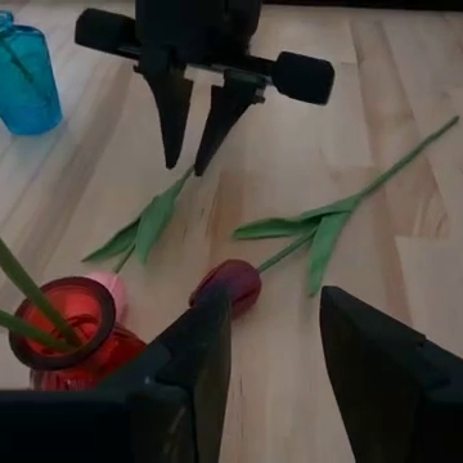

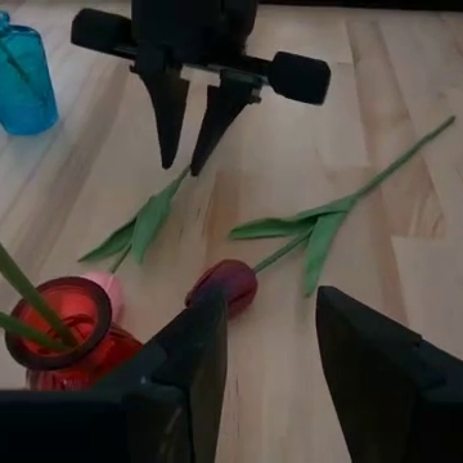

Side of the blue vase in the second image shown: left.
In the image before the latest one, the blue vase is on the left.
